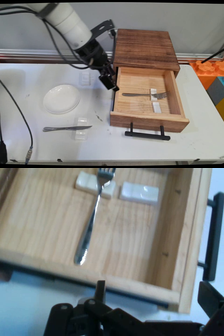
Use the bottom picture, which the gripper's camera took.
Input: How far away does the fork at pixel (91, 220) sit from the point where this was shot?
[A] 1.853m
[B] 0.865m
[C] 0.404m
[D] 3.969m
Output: C
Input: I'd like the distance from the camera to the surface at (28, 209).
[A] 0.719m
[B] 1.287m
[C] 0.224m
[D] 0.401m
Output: D
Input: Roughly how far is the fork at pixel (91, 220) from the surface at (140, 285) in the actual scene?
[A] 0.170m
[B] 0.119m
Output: A
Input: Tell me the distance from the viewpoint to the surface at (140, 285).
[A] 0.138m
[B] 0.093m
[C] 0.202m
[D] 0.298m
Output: D
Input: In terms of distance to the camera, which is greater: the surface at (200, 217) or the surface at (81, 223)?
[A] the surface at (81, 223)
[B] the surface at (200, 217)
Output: A
